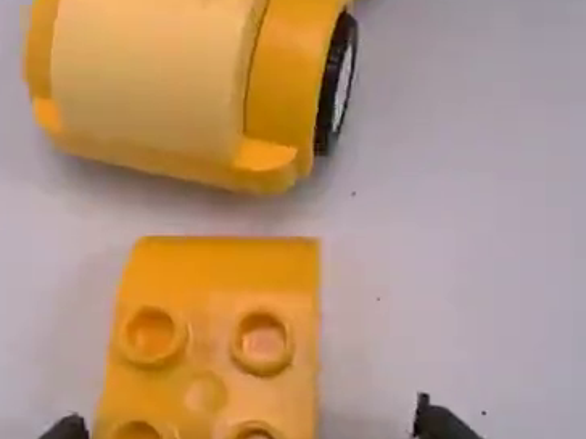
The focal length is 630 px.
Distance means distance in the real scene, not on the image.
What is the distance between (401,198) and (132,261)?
55 millimetres

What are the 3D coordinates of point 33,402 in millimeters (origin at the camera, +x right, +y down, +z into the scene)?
(-47, 33, 111)

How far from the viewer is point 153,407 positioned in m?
0.09

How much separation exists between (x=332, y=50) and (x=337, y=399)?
0.06 m

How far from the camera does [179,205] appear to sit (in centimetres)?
12.7

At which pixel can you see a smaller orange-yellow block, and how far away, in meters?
(205, 394), 0.089 meters

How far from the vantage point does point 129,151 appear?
0.363ft

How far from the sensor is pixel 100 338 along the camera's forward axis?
11.6cm

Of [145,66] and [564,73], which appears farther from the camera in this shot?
[564,73]

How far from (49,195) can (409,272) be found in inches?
2.96

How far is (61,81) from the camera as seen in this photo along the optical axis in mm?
104

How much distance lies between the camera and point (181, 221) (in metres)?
0.13

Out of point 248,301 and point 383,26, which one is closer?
point 248,301

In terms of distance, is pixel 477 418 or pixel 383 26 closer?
pixel 477 418

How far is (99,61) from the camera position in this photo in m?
0.10

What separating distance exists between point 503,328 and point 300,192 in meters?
0.05

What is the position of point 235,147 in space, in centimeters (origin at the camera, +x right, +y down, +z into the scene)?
(-1.0, -1.2, 10.5)

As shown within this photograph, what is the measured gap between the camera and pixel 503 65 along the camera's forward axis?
0.455 ft
